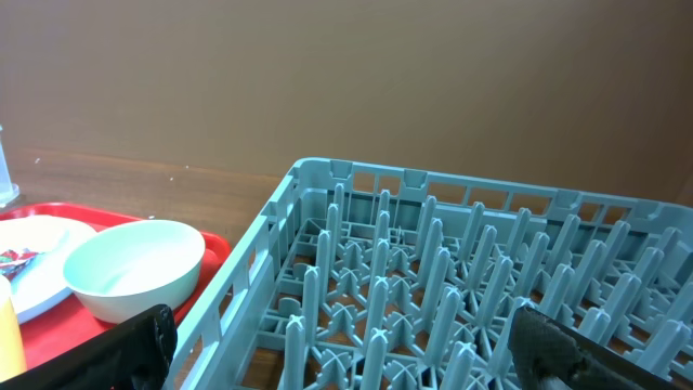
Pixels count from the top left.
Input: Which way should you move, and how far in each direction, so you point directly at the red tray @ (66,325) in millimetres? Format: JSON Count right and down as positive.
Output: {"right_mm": -245, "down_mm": 162}
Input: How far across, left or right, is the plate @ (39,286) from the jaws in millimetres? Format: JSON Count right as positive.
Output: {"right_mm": -295}
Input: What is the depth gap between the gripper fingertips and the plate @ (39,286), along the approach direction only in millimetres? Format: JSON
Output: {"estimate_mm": 195}
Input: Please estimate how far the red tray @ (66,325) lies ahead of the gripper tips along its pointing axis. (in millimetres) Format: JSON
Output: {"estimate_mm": 158}
